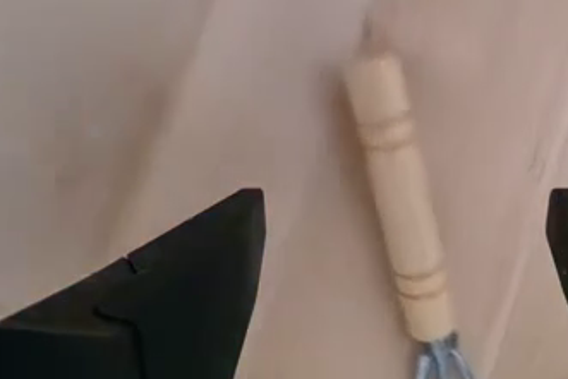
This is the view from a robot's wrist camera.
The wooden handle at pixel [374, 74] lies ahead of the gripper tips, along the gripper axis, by 68 mm.
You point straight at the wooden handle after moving 6 mm left and 11 mm up.
